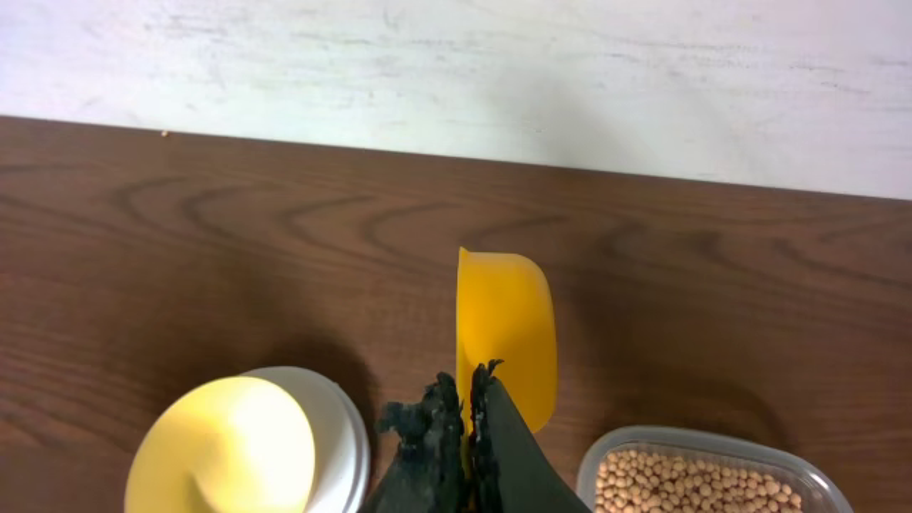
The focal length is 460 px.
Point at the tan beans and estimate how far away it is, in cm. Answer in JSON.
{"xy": [698, 483], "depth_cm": 30.2}
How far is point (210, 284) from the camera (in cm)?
45.0
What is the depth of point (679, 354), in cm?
40.0
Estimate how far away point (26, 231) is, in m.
0.491
